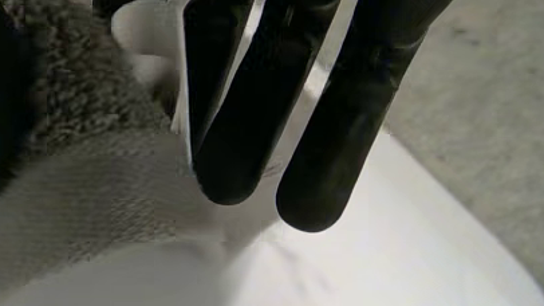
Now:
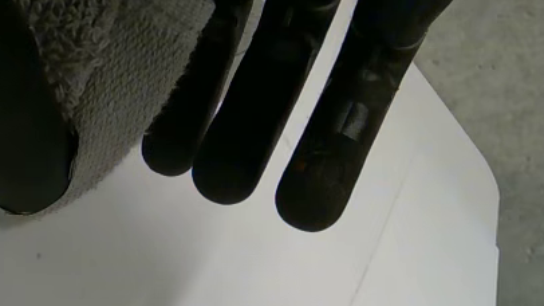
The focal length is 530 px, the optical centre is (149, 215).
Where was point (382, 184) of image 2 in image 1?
out of view
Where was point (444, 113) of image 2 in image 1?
[462, 213]
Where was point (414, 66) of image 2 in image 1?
[418, 164]
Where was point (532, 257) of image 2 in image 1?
out of view
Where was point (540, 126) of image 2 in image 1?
out of view
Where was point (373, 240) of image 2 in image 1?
out of view
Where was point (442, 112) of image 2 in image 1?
[461, 211]
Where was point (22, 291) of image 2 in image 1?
out of view
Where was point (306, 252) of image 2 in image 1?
out of view
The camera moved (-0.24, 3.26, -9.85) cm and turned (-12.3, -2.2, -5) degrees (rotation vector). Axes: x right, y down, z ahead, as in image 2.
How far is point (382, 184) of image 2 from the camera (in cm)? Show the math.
In image 1: out of view, so can't triangulate
Depth ≈ 38.0 cm
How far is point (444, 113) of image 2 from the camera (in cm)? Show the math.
In image 1: (462, 213)
Lens distortion: small
Without the rotation = (462, 213) rotated by (12.3, 2.2, 5) degrees = (500, 126)
Disparity in x = 500 - 444 = 56 px
Pixels from centre = 500 - 149 = 351 px
Depth = (focal length * move right - pixels from centre * move ahead) / disparity = (530 * (-0.24) - 351 * (-9.85)) / 56 = (-127.2 - (-3457.35)) / 56 = 3330.15 / 56 = 59.5 cm
